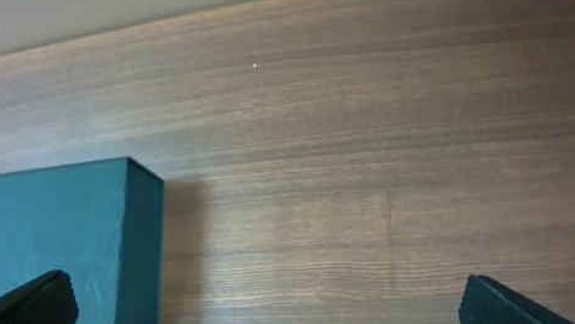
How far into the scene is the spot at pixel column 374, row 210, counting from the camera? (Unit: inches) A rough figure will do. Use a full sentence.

In this image, the depth of the spot at pixel column 374, row 210 is roughly 16 in.

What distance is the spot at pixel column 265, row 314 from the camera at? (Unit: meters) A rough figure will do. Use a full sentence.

The camera sees the spot at pixel column 265, row 314 at a depth of 0.40 m.

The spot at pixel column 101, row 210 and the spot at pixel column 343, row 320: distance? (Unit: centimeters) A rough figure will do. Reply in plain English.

Straight-line distance, the spot at pixel column 101, row 210 to the spot at pixel column 343, row 320: 25 cm.

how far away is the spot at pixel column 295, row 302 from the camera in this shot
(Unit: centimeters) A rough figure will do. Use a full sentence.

The depth of the spot at pixel column 295, row 302 is 40 cm.

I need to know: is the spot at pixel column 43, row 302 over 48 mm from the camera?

yes

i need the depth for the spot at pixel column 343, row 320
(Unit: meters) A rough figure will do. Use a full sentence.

The z-distance from the camera to the spot at pixel column 343, row 320 is 0.38 m.

